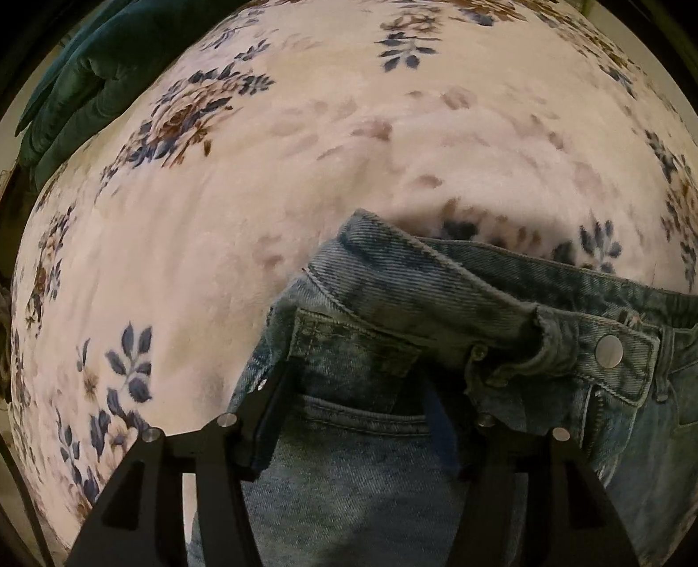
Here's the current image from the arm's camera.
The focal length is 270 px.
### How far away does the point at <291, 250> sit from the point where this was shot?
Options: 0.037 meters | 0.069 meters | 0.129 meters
0.129 meters

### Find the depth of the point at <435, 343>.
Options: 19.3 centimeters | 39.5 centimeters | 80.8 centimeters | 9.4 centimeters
9.4 centimeters

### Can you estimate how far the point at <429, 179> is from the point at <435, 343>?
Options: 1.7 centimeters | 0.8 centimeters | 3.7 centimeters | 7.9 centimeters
7.9 centimeters

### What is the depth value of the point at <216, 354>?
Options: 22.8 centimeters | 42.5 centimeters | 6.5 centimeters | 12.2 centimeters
12.2 centimeters

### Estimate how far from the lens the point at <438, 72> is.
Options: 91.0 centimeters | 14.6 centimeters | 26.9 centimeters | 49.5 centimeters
14.6 centimeters

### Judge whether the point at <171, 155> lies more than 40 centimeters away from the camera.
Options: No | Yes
No

